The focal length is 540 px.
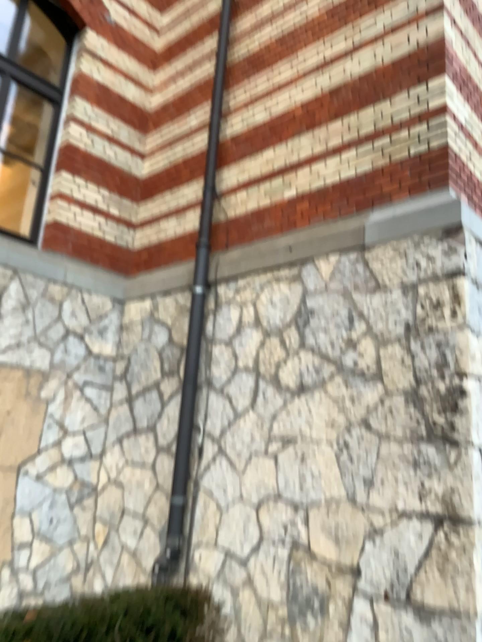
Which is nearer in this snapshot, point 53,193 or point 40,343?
point 40,343

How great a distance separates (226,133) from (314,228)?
1.53 meters

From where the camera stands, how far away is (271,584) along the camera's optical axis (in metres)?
3.29

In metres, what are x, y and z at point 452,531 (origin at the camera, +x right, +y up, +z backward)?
(1.05, -1.08, -2.68)

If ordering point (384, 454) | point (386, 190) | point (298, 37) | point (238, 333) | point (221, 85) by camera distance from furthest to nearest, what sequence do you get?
point (221, 85) > point (298, 37) > point (238, 333) > point (386, 190) > point (384, 454)

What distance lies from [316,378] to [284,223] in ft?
4.24

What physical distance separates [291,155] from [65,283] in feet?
7.31

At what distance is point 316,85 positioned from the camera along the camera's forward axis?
4.21 metres

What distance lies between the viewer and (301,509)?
10.8 ft

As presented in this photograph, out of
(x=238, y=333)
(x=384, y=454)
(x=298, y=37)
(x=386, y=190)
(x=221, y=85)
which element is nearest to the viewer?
(x=384, y=454)

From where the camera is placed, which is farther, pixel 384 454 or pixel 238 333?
pixel 238 333

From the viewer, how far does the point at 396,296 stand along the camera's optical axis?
3.21 meters

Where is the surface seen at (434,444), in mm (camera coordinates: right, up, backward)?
(1021, -683, -2838)

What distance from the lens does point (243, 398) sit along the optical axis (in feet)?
12.6

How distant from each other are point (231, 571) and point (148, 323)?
2.24 m

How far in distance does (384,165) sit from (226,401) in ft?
6.51

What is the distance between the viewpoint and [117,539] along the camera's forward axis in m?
4.33

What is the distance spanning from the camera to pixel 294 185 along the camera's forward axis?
13.5 ft

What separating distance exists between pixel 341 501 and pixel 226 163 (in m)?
2.96

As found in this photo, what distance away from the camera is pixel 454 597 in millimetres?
2588

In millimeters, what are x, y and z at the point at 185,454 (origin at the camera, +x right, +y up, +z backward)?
(-411, -1061, -4094)

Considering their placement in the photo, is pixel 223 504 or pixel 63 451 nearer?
pixel 223 504

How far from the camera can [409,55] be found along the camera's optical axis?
3.69m
